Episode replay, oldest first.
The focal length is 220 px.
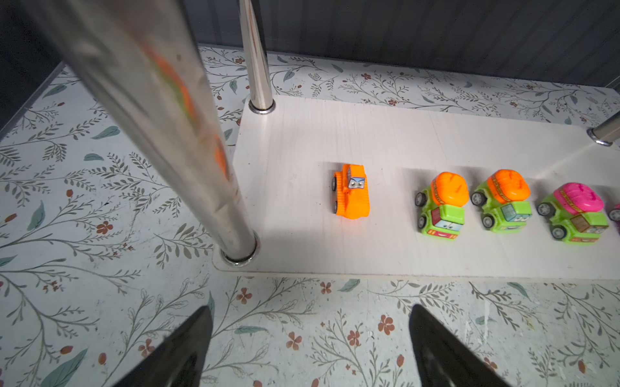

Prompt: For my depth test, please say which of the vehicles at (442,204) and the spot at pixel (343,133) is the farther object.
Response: Between the vehicles at (442,204) and the spot at pixel (343,133), the object deeper in the scene is the spot at pixel (343,133).

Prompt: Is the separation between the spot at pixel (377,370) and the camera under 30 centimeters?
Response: Yes

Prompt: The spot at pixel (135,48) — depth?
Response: The camera is separated from the spot at pixel (135,48) by 4.6 centimeters.

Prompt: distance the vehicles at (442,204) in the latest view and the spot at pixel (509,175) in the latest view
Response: The estimated distance from the spot at pixel (509,175) in the latest view to the vehicles at (442,204) in the latest view is 7.3 centimeters.

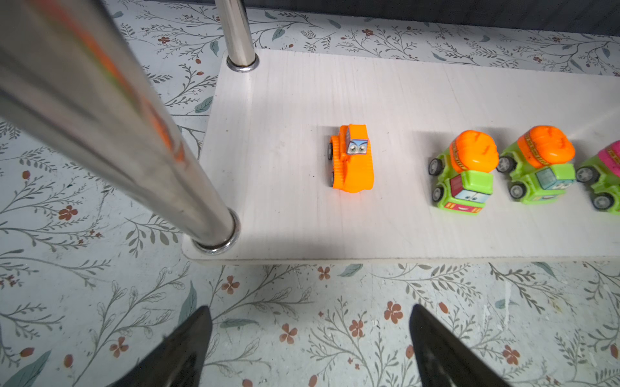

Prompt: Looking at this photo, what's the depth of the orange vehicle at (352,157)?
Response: Relative to the camera, the orange vehicle at (352,157) sits at a depth of 14.7 centimeters.

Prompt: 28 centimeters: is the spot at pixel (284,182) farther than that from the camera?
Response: No

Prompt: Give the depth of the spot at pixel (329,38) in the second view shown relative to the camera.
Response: From where the picture was taken, the spot at pixel (329,38) in the second view shown is about 34.8 centimeters away.

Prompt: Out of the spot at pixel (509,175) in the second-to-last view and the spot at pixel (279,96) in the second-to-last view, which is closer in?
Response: Between the spot at pixel (509,175) in the second-to-last view and the spot at pixel (279,96) in the second-to-last view, the lens is nearest to the spot at pixel (509,175) in the second-to-last view.

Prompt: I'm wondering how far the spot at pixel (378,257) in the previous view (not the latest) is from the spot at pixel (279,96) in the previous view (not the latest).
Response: The Euclidean distance from the spot at pixel (279,96) in the previous view (not the latest) to the spot at pixel (378,257) in the previous view (not the latest) measures 20.5 centimeters.

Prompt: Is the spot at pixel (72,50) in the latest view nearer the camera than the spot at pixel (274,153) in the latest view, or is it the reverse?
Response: Comparing how far the spot at pixel (72,50) in the latest view and the spot at pixel (274,153) in the latest view are from the camera, the nearer is the spot at pixel (72,50) in the latest view.

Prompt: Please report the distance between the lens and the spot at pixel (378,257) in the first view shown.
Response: The spot at pixel (378,257) in the first view shown lies at roughly 18.4 centimeters from the camera.

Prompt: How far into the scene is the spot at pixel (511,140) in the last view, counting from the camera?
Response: The estimated depth of the spot at pixel (511,140) in the last view from the camera is 20.2 centimeters.

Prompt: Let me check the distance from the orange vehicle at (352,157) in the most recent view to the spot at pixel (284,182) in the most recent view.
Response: The segment joining the orange vehicle at (352,157) in the most recent view and the spot at pixel (284,182) in the most recent view has a length of 5.3 centimeters.

